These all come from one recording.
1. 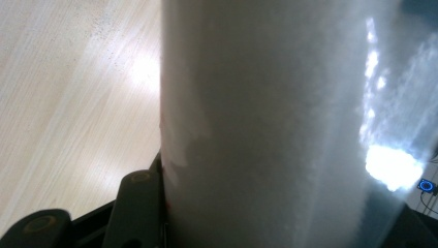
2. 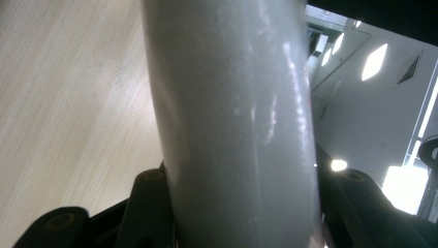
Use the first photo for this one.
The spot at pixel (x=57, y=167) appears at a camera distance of 246 millimeters.
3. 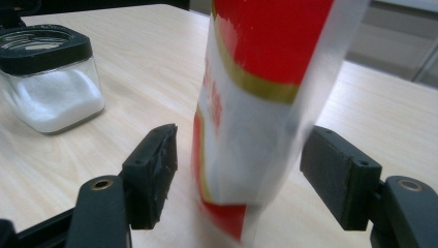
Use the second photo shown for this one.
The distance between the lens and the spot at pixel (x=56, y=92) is 174 millimeters.
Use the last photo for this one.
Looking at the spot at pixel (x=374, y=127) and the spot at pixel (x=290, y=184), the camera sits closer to the spot at pixel (x=290, y=184).
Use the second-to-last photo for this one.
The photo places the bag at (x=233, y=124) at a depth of 56 millimeters.
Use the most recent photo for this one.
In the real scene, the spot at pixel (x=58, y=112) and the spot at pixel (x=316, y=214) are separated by 252 millimeters, point to point.
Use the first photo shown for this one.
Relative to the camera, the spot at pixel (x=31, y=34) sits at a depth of 153 millimeters.
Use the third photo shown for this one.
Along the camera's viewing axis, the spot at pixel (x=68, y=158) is 202 millimeters out.
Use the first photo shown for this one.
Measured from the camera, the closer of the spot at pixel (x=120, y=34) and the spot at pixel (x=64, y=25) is the spot at pixel (x=64, y=25).
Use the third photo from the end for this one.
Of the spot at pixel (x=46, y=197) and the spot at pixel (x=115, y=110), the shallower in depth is the spot at pixel (x=46, y=197).
